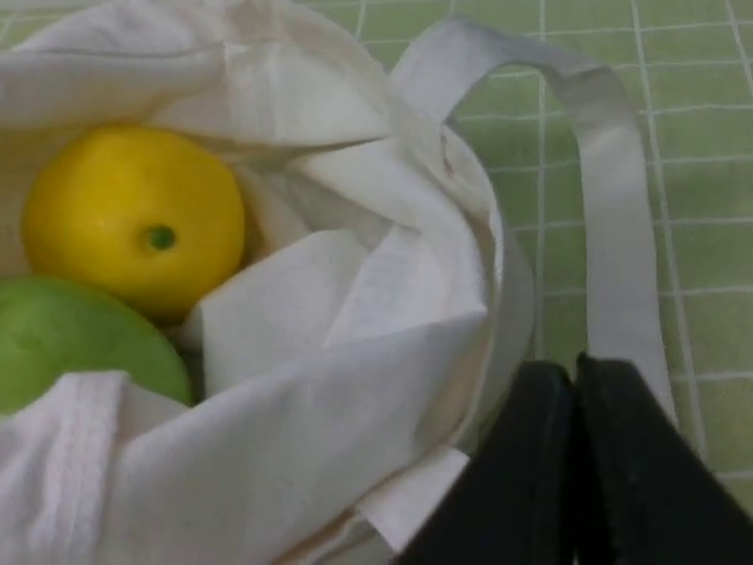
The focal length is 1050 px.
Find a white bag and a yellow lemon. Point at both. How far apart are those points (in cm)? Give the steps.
White bag: at (330, 378), depth ≈ 23.5 cm
Yellow lemon: at (134, 215), depth ≈ 29.4 cm
Difference in the image plane ≈ 7.3 cm
Depth difference = 29.4 − 23.5 = 5.9 cm
Straight-line distance = √(difference in the image plane² + depth difference²) = √(7.3² + 5.9²) = 9.4 cm
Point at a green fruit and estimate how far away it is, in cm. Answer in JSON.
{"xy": [24, 350], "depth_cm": 25.1}
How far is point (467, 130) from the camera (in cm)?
45.8
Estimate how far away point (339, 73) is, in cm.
32.4
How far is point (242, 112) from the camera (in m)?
0.34
